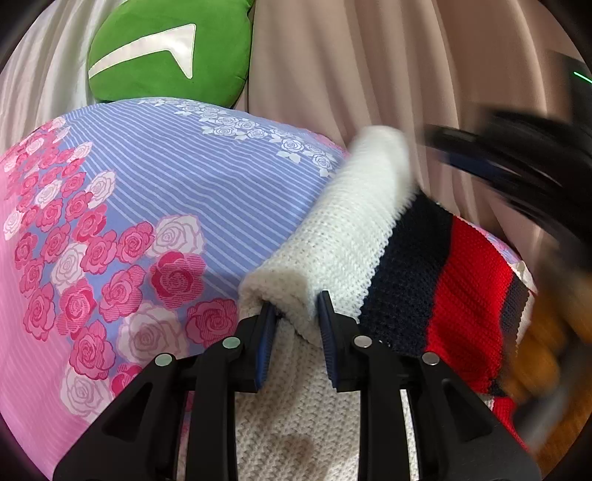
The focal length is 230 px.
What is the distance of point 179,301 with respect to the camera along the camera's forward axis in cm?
10.7

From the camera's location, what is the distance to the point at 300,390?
0.082 m

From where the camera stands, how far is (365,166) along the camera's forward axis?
155mm

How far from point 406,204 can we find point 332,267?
89 millimetres

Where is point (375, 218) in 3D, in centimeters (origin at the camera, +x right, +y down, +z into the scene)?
(5.1, -1.4, 13.7)

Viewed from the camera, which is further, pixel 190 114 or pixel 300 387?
pixel 190 114

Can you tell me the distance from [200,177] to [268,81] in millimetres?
260

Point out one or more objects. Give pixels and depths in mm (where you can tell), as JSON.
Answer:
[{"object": "green cushion", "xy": [170, 52]}, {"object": "rose-printed bedsheet", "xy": [155, 192], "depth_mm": 142}]

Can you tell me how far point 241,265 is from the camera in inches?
5.13

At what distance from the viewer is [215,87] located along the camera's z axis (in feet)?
0.990

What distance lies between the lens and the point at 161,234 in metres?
0.125

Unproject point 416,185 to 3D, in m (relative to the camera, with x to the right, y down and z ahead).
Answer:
(0.103, -0.047, 0.170)

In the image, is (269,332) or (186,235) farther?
(186,235)

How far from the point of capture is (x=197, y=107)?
23.5 cm

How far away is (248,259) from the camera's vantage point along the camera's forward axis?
0.134 meters

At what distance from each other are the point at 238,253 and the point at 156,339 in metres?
0.069

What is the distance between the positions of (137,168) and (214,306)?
137 mm

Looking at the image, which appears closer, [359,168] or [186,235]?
[186,235]
